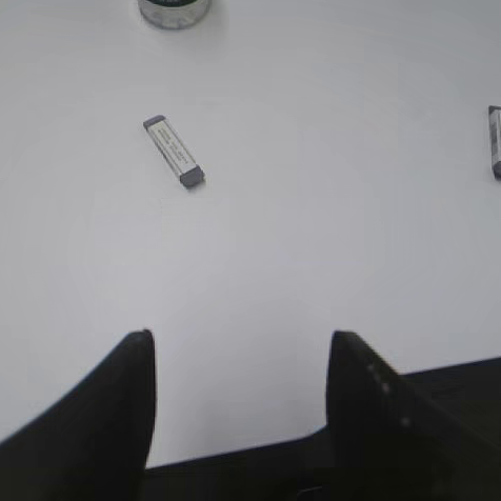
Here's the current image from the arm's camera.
Input: Turn this photo upside down. Is the grey-ended white eraser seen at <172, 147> then to the right or left of the gripper?
Output: right
Input: Would nudging the bottle seen at <169, 12> a little to the right in the camera's view make the gap between the bottle seen at <169, 12> and the gripper larger or smaller?
Output: smaller
Input: After mirroring the image top-to-bottom, is the grey-ended white eraser on the right or left side?
Output: left
